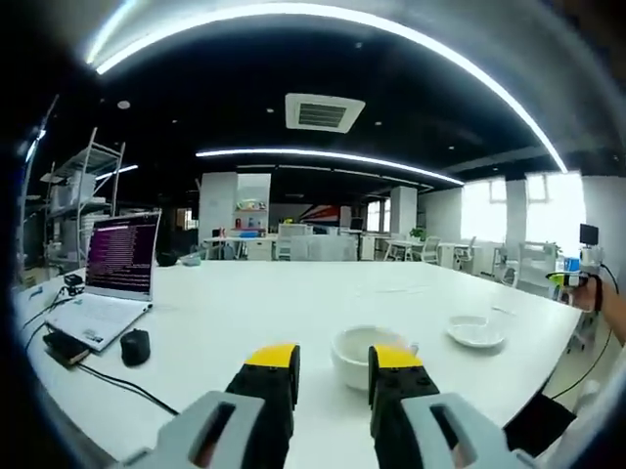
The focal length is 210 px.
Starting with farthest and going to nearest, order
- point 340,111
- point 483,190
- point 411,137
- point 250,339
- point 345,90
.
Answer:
point 483,190 > point 411,137 > point 340,111 > point 345,90 > point 250,339

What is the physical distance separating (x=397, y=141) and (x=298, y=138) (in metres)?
1.786

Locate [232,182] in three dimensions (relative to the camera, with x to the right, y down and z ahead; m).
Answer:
(-2.570, -1.909, 4.919)

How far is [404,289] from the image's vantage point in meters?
0.714

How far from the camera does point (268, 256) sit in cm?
324.3

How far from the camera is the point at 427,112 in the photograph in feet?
6.986

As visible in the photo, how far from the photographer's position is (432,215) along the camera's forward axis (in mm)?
5999

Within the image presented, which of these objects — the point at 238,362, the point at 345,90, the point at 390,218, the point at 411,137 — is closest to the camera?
the point at 238,362

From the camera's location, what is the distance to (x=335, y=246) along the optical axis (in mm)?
1413

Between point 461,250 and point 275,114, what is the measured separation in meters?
4.689

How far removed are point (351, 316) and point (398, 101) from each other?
8.955ft

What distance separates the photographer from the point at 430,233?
611.1 centimetres

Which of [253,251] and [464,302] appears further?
[253,251]

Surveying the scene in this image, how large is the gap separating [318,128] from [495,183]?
4.631m

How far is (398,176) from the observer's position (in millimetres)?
5415

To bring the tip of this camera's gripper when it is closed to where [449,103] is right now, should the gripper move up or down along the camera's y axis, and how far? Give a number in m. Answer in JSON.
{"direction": "up", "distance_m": 1.976}

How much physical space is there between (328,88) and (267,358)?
2.685 m

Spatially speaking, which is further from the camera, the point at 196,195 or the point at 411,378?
the point at 196,195

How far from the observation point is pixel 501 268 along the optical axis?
3.714 metres

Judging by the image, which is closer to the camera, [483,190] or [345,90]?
[345,90]

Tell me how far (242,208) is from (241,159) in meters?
1.518

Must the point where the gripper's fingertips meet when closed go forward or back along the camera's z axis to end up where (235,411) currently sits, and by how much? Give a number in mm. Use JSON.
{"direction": "back", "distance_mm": 74}

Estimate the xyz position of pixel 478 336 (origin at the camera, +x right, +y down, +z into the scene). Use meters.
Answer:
(0.321, 0.178, 0.327)

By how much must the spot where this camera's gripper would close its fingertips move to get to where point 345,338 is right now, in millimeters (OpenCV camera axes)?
(28, 72, 153)

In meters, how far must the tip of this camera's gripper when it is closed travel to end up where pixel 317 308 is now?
0.419

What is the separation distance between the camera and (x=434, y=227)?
5963mm

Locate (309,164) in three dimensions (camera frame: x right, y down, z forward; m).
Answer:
(-0.468, -2.272, 4.964)
